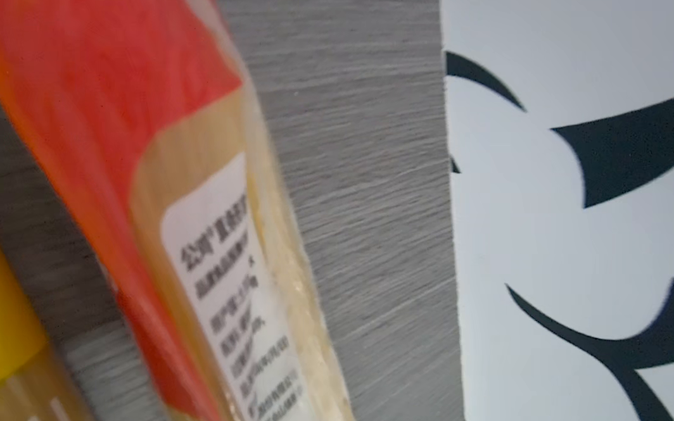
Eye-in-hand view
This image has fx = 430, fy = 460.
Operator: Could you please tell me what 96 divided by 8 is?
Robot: It is 12.
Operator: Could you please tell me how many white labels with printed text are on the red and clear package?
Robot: There is one white label with printed text visible on the package.
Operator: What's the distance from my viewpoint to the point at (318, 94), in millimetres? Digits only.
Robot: 170
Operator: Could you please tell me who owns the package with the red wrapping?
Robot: Sorry, the photo can't tell me that.
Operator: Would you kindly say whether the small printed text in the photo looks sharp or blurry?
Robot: The small printed text looks blurry.
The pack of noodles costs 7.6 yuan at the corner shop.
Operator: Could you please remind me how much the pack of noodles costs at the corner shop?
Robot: The pack of noodles costs 7.6 yuan.
